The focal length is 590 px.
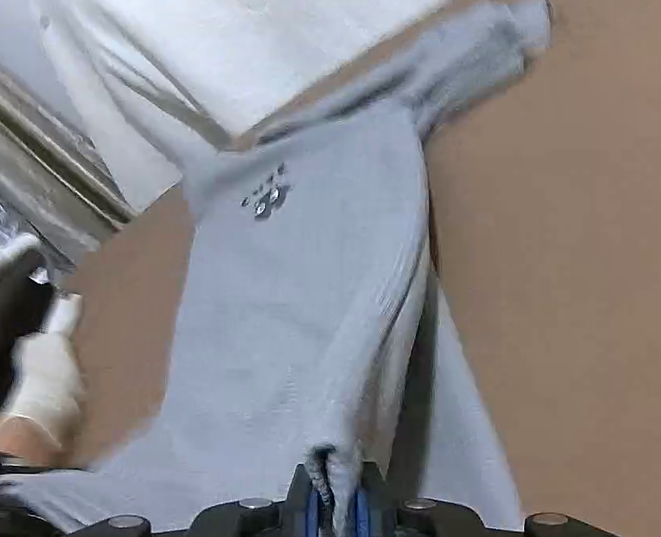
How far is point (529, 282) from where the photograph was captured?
0.270m

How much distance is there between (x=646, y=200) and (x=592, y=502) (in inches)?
5.68

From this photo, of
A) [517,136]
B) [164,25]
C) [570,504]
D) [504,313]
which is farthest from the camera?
[164,25]

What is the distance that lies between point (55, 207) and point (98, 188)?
0.133 m

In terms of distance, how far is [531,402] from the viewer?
0.223 meters

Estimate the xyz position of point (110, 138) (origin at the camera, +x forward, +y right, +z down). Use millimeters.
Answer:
(1193, -466, -288)

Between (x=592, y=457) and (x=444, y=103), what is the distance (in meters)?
0.316

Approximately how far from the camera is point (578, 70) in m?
0.360

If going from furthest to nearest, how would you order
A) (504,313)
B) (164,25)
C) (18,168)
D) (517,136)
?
(18,168)
(164,25)
(517,136)
(504,313)

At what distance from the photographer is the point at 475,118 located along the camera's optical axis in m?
0.410

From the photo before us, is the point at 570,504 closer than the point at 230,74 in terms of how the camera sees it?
Yes

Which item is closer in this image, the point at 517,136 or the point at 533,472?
the point at 533,472

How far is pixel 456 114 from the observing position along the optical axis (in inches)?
17.12

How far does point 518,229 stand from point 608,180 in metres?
0.055

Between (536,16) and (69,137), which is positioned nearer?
(536,16)

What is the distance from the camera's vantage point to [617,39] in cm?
35.3

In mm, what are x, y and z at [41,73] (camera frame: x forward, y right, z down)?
(1481, -806, -574)

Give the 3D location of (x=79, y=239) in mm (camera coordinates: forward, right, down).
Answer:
(1493, -669, -90)

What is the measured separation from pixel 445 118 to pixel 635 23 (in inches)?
6.41

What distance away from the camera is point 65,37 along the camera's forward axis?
1.095 meters

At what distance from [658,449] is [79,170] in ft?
5.259

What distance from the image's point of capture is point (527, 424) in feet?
0.712

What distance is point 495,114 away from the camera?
0.396 meters
